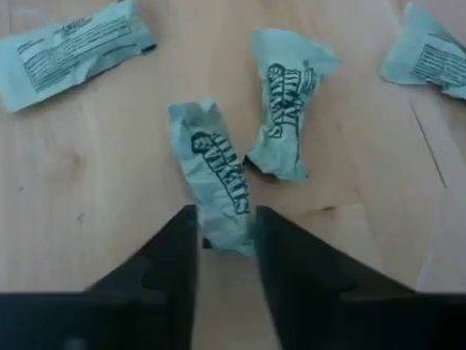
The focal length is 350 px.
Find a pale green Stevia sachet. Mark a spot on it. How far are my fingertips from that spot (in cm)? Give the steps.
Where the fingertips would meet: pixel (228, 221), depth: about 11.0 cm
Pale green Stevia sachet: pixel (296, 61), depth: about 12.5 cm
Forward = object depth - fingertip depth = 12.5 - 11.0 = 1.5 cm
Right of the fingertips: about 2.6 cm
Down from the fingertips: about -5.5 cm
Total distance = sqrt(forward^2 + right^2 + down^2) = sqrt(1.5^2 + 2.6^2 + (-5.5)^2) = 6.3 cm
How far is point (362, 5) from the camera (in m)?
0.151
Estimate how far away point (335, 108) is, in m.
0.134
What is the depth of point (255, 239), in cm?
10.5
